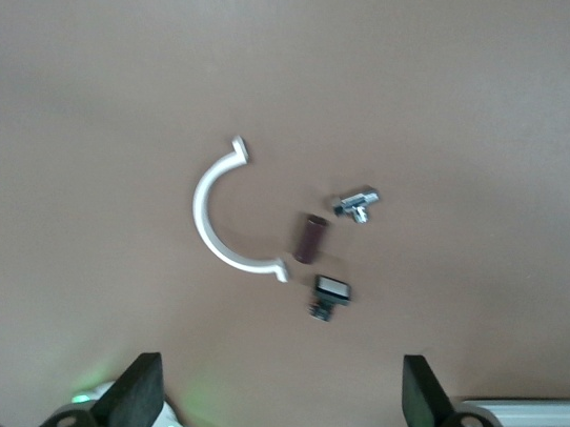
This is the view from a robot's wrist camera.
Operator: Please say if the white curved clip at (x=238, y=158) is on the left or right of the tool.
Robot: left
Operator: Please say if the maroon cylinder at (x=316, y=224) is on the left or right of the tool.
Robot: right
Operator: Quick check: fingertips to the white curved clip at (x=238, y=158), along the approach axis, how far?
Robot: 35.2 centimetres
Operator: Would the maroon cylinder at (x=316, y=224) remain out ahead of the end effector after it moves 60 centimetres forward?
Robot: no
